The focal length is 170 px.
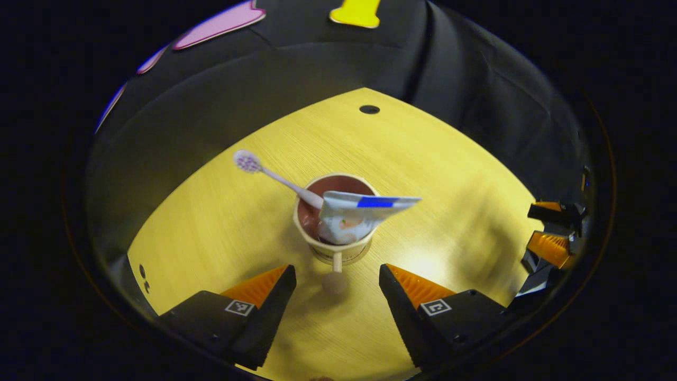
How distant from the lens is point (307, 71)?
0.848ft

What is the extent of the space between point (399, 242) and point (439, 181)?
0.501 ft

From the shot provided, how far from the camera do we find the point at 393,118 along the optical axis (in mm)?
366

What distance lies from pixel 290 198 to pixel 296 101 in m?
0.254

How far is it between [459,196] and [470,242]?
101 millimetres

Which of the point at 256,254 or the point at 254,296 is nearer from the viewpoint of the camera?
the point at 254,296

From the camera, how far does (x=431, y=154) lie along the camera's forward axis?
0.306 metres

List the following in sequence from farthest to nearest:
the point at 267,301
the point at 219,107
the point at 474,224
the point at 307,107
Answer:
the point at 307,107 > the point at 474,224 > the point at 219,107 > the point at 267,301

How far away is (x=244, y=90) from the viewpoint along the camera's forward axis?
8.38 inches

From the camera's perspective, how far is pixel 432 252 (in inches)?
8.33

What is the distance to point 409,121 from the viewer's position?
0.362 meters

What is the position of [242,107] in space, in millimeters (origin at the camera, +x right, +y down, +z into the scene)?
(-180, -186, 241)

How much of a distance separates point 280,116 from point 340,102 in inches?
6.80

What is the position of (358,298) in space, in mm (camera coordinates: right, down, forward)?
(28, 159, 185)

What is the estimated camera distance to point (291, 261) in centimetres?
21.3

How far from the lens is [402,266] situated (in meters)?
0.206

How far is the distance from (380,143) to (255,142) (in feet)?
0.879

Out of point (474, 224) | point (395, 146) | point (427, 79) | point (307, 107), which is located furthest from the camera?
point (427, 79)

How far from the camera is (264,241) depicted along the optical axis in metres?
0.227

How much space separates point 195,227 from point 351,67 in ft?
1.775

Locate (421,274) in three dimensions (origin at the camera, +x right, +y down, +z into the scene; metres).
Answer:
(0.120, 0.132, 0.197)

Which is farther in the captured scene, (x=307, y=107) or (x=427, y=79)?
(x=427, y=79)

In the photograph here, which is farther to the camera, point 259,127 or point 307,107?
point 307,107
